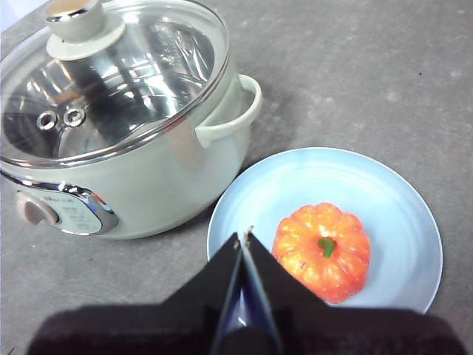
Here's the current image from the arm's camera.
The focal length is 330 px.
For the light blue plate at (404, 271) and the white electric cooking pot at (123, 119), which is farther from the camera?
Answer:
the white electric cooking pot
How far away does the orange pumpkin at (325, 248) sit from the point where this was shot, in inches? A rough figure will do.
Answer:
10 inches
